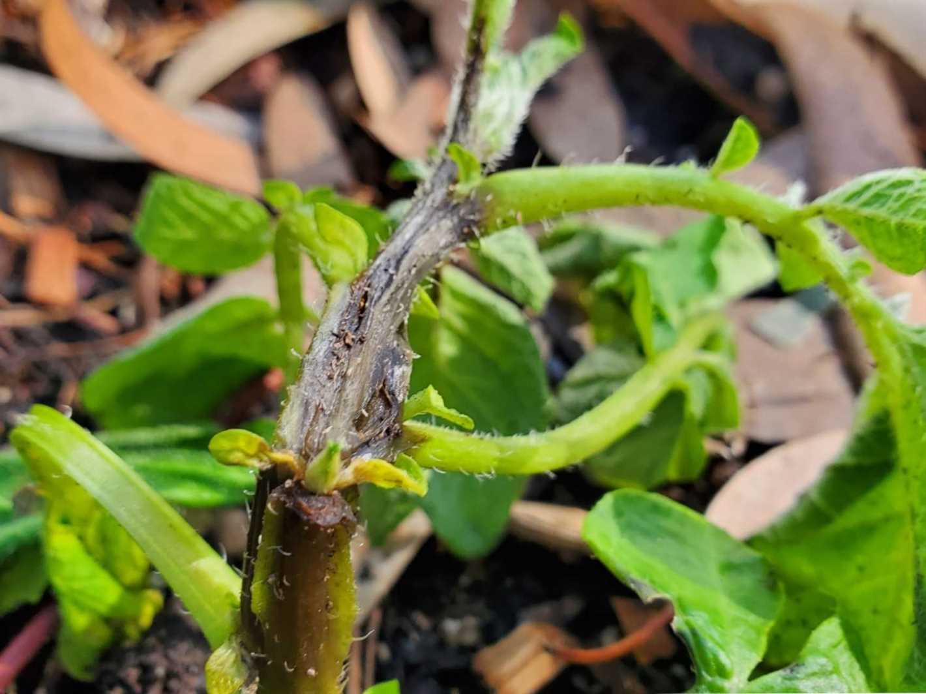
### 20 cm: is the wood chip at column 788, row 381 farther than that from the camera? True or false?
True.

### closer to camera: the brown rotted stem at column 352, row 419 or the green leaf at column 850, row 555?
The brown rotted stem.

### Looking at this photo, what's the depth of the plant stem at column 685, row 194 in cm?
About 21.8 cm.

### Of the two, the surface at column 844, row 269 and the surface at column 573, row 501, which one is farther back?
The surface at column 573, row 501.

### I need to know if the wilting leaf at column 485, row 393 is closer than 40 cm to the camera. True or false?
True.

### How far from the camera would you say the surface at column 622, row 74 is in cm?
About 33.8 cm.

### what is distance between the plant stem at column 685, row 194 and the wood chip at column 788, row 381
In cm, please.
About 7.1 cm.

